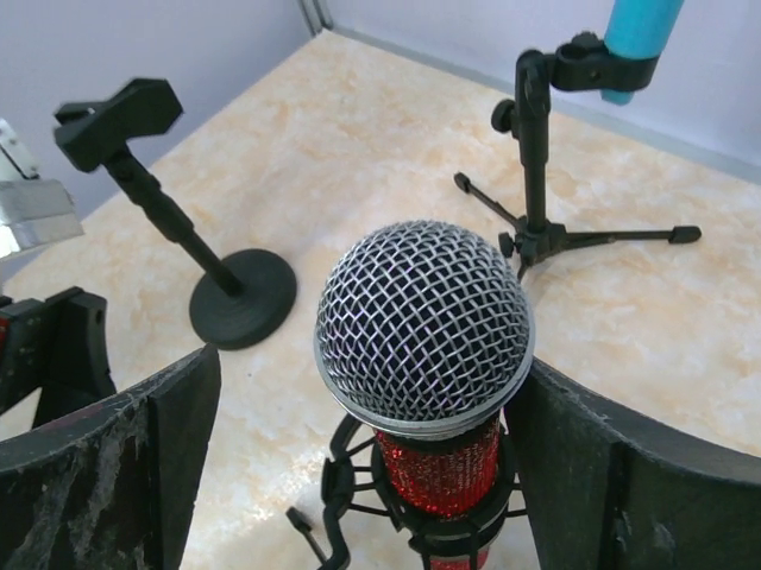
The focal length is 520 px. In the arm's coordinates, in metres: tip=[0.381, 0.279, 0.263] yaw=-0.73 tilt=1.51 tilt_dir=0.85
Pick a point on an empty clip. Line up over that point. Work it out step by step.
Empty clip: pixel (119, 119)
Going straight down, the gripper lands at: (460, 535)
Gap right in the image ≈ -0.171 m
Gap up in the image ≈ 0.215 m
Image right, in the arm's axes = (cos(yaw), sin(yaw)) = (cos(-0.73), sin(-0.73)) = (0.745, -0.667)
Image up, in the arm's axes = (-sin(yaw), cos(yaw)) = (0.667, 0.745)
Move = gap right * image right + gap up * image up = -0.171 * (0.745, -0.667) + 0.215 * (0.667, 0.745) = (0.016, 0.274) m
Goal = tip + move = (0.381, 0.279) + (0.016, 0.274) = (0.397, 0.553) m
Length of the move = sqrt(0.016^2 + 0.274^2) = 0.274 m
Lined up to begin with (within 0.02 m)? 0.274 >= 0.02, so no
